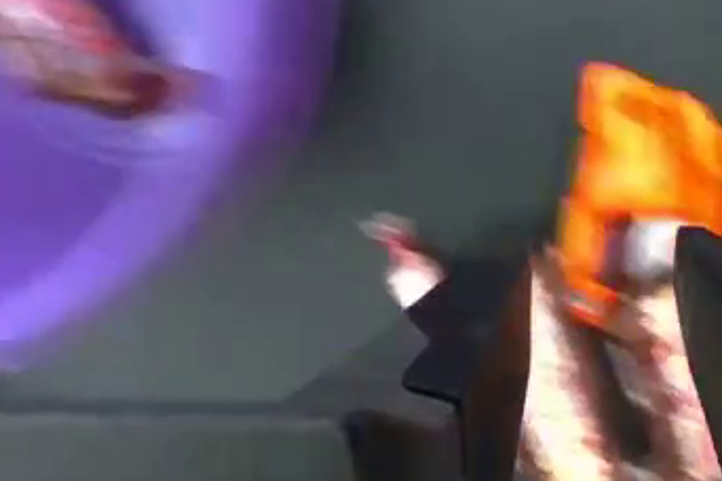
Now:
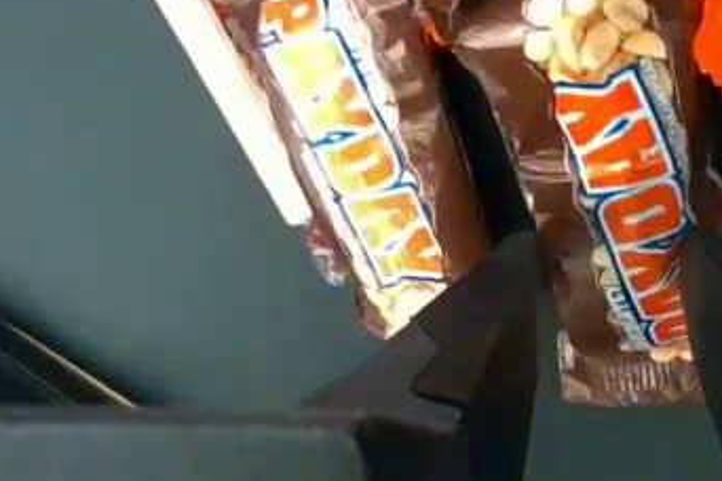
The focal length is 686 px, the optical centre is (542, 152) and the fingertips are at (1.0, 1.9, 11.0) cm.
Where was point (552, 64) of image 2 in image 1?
[654, 331]
